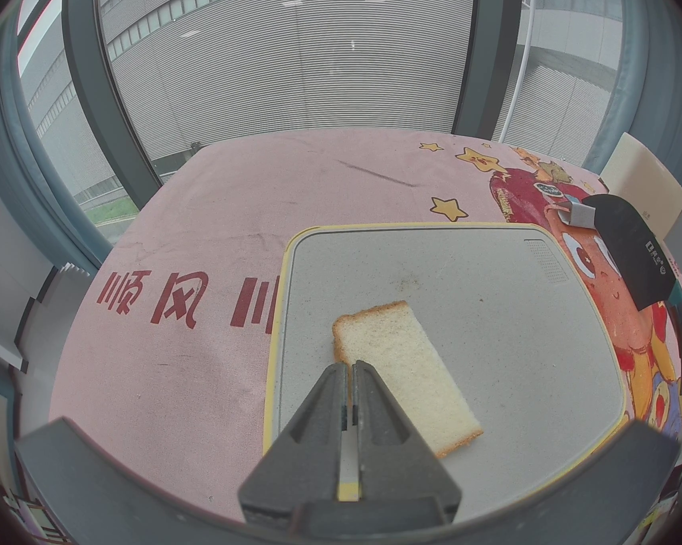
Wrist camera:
1. What's the camera's distance to the point at [176, 214]?
202 millimetres.
2. Any idea how far the point at [248, 214] is from the point at [176, 214]?
104 millimetres.
3. What is the distance between the point at [289, 238] and the point at [296, 91], measured point to point?
693 millimetres.
4. Which of these is closer to the viewer: the point at [248, 214] or the point at [296, 91]?
The point at [248, 214].
5. Find the distance between the point at [410, 105] and the point at [189, 226].
757 millimetres.
